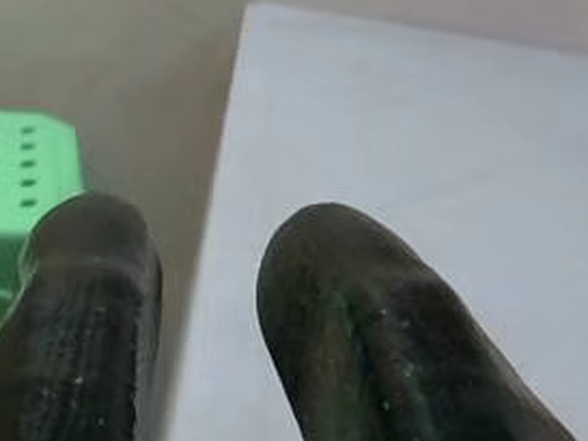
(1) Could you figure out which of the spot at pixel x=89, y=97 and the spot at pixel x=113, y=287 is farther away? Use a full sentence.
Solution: In this photo, of the spot at pixel x=89, y=97 and the spot at pixel x=113, y=287, the more distant one is the spot at pixel x=89, y=97.
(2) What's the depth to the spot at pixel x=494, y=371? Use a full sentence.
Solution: The camera is separated from the spot at pixel x=494, y=371 by 7.2 cm.
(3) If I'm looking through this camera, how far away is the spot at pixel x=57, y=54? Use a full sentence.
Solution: The z-distance from the camera to the spot at pixel x=57, y=54 is 89.3 cm.
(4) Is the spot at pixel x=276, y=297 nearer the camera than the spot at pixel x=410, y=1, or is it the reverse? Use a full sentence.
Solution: Of the spot at pixel x=276, y=297 and the spot at pixel x=410, y=1, the one in front from the camera's view is the spot at pixel x=276, y=297.
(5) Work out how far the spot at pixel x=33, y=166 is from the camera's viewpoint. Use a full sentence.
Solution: The image puts the spot at pixel x=33, y=166 at a depth of 74.7 cm.
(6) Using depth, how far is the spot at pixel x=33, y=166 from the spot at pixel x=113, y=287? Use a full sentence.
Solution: A straight line from the spot at pixel x=33, y=166 to the spot at pixel x=113, y=287 would be 70.8 cm long.
